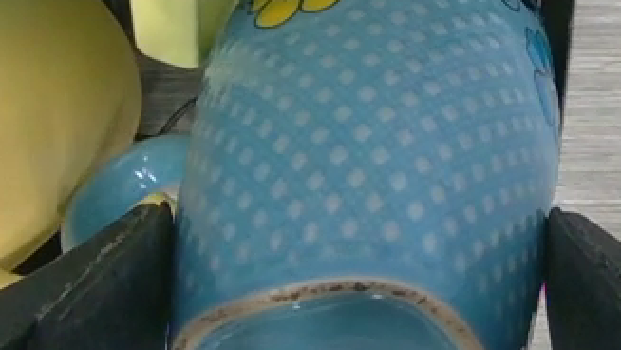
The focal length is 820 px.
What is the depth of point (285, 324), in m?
0.123
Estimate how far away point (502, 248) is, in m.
0.128
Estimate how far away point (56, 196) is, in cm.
19.2
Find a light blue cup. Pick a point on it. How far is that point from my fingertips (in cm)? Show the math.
Where the fingertips would meet: at (354, 227), depth ≈ 14.9 cm
Light blue cup: at (371, 166), depth ≈ 12.3 cm
Ahead = object depth − fingertip depth = 12.3 − 14.9 = -2.6 cm
Right of the fingertips ≈ 0.3 cm
Down from the fingertips ≈ -1.2 cm
Total distance = √(ahead² + right² + down²) = √((-2.6)² + 0.3² + (-1.2)²) = 2.9 cm
